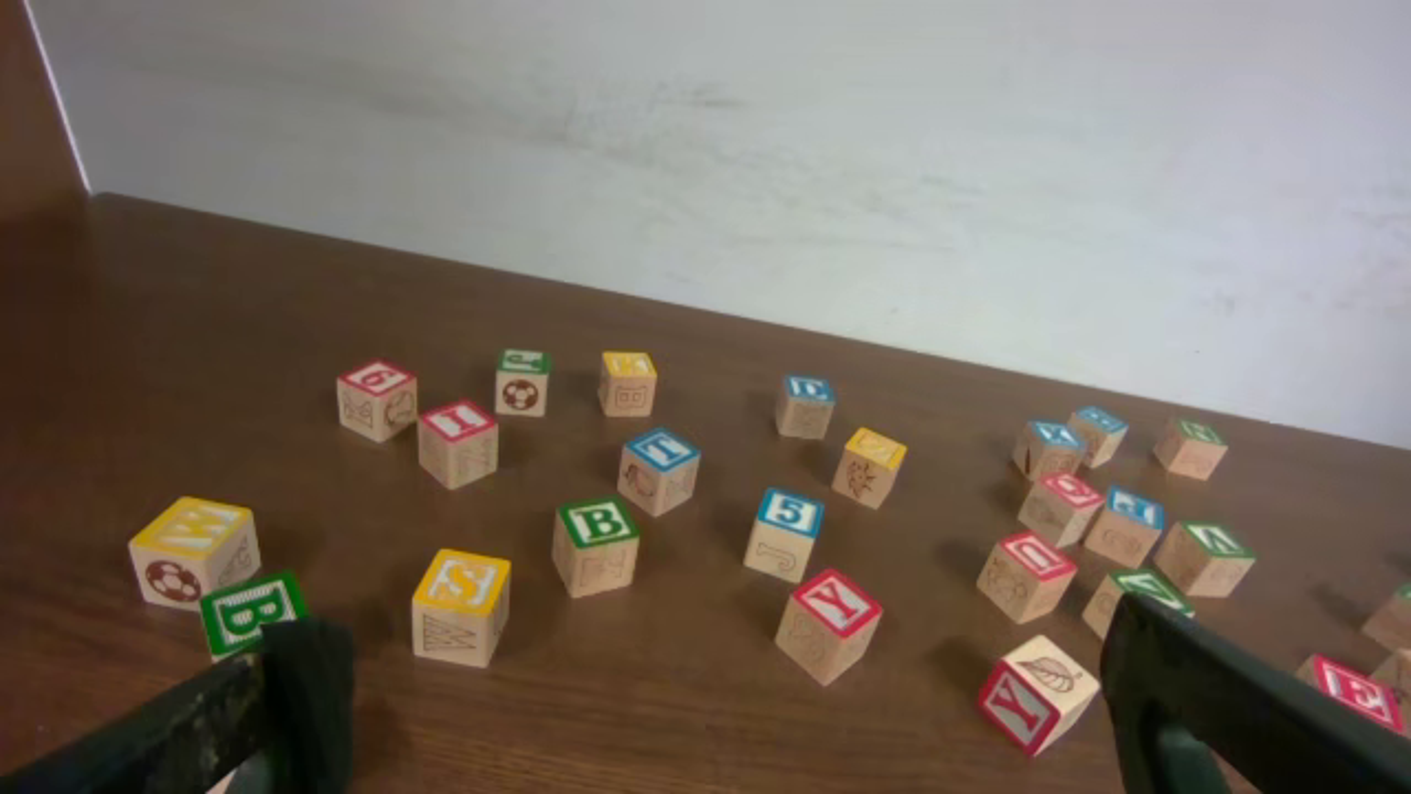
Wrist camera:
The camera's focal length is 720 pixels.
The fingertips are 171mm off the work surface.
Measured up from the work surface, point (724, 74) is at 189mm.
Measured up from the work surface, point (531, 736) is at 0mm.
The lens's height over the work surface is 248mm.
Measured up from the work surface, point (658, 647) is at 0mm.
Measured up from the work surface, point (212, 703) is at 182mm.
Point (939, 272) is 73mm above the work surface.
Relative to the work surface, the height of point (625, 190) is 89mm.
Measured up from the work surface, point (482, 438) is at 27mm.
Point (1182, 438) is 27mm above the work surface.
